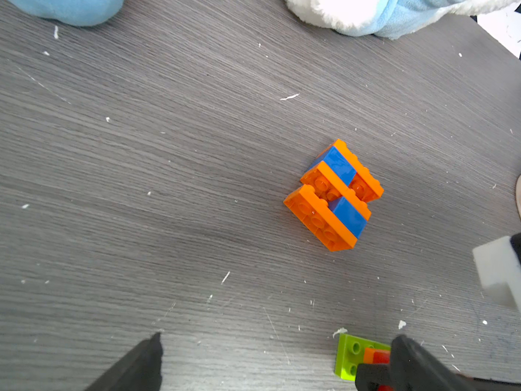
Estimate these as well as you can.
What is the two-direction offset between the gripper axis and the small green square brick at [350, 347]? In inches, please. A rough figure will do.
right by 3 in, down by 4 in

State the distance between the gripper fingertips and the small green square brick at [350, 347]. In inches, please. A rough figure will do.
6 in

